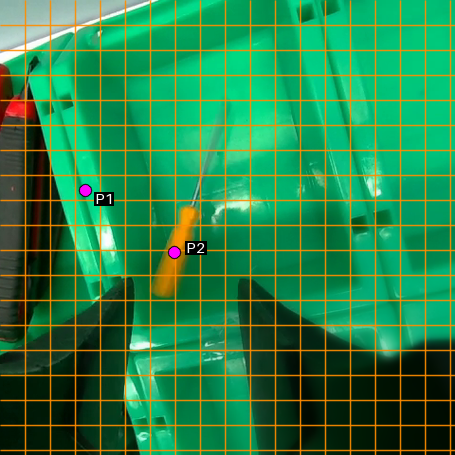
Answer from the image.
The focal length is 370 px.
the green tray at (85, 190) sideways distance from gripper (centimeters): 4.6 to the left
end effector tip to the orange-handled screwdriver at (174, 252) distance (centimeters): 7.2
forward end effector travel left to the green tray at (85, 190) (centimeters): 5.0
